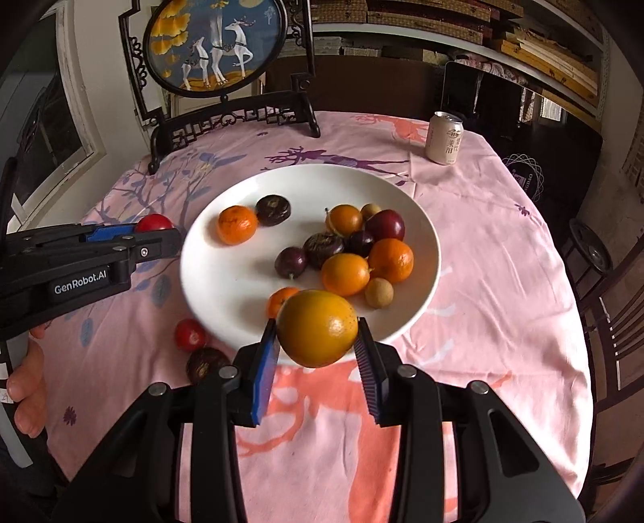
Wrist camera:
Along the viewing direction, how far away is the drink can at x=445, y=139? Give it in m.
Approx. 0.347 m.
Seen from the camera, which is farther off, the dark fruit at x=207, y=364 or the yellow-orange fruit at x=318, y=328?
The dark fruit.
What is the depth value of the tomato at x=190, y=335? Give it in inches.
Approx. 7.0 in.
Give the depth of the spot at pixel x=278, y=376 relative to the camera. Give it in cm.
Approx. 18.0 cm.
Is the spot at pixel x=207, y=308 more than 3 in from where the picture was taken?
Yes.
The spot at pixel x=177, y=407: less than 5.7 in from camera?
Yes.
